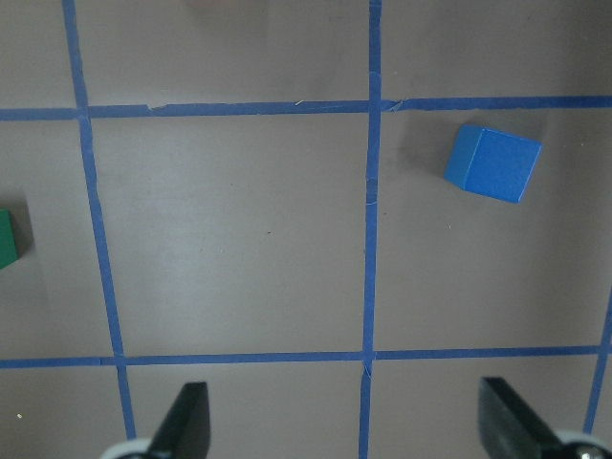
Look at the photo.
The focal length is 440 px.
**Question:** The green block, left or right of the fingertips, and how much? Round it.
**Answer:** 28 centimeters to the left

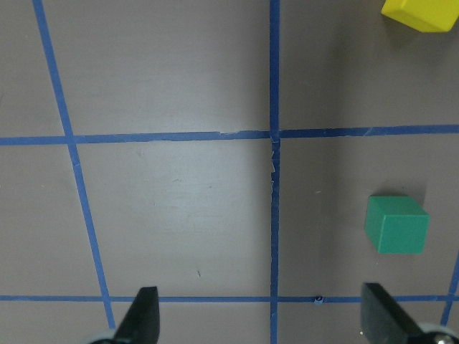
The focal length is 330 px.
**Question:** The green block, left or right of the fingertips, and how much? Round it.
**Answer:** 17 centimeters to the right

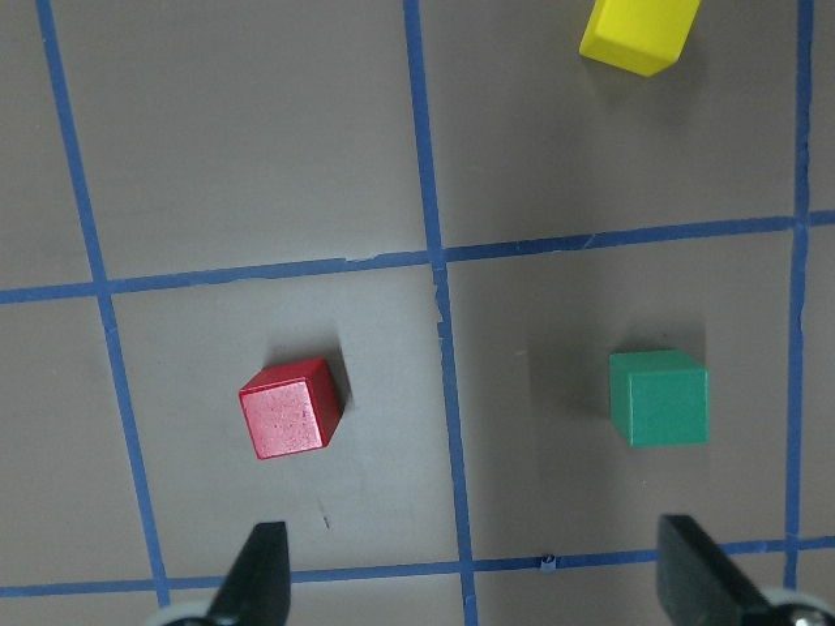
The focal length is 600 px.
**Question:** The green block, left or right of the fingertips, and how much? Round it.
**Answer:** 13 centimeters to the right

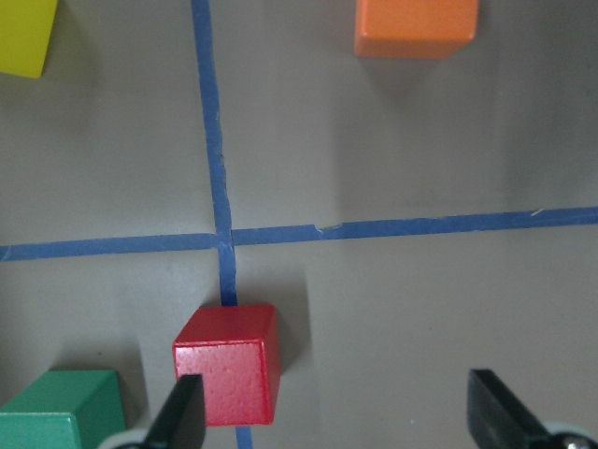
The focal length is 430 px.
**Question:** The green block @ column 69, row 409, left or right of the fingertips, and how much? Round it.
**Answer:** 14 centimeters to the left

